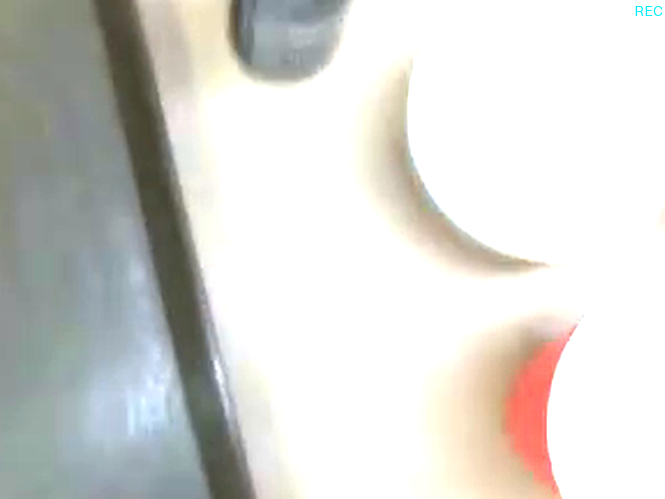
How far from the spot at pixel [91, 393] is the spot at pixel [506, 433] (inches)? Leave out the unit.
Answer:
6.9
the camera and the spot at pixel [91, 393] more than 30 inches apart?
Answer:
no
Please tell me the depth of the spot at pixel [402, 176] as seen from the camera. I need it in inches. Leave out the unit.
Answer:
14.1
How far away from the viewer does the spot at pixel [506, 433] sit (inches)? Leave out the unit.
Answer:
13.6
